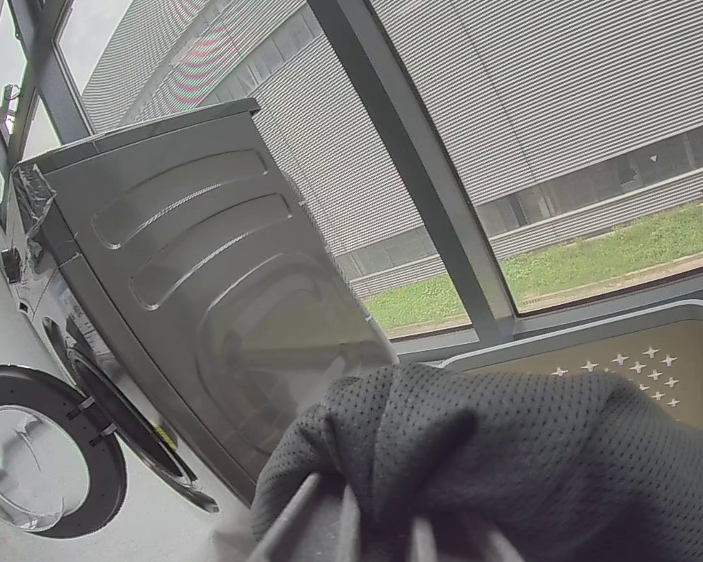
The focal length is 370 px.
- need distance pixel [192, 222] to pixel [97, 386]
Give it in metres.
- approximately 0.475 m
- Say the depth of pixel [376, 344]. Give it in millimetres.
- approximately 696 mm
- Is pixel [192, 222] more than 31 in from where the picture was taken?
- no
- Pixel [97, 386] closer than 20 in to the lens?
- no
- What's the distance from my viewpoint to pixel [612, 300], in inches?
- approximately 32.0 in
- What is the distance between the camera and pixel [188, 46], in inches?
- approximately 40.2 in
